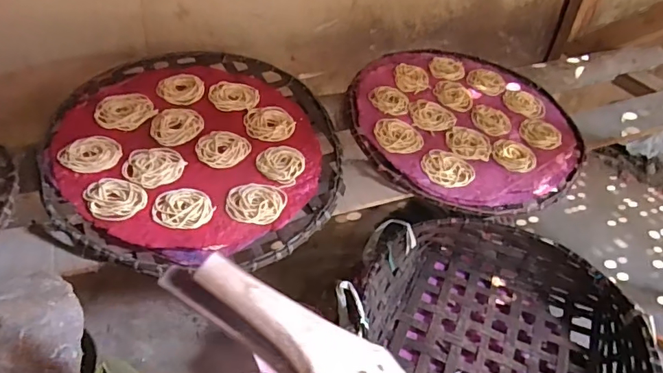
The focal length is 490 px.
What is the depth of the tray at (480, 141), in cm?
80.5
